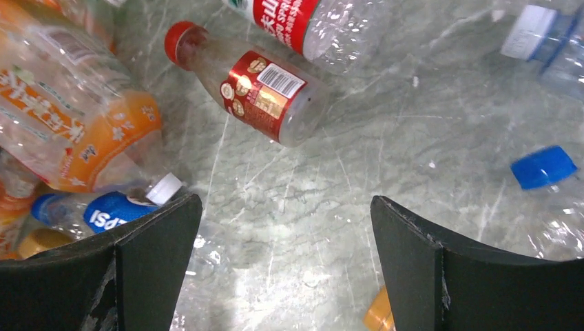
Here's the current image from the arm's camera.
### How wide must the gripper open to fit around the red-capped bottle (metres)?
The physical width of the red-capped bottle comes out to 0.054 metres.

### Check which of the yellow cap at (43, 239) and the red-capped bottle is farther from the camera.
Of the yellow cap at (43, 239) and the red-capped bottle, the more distant from the viewpoint is the yellow cap.

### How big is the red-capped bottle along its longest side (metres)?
Tip to tip, the red-capped bottle measures about 0.149 metres.

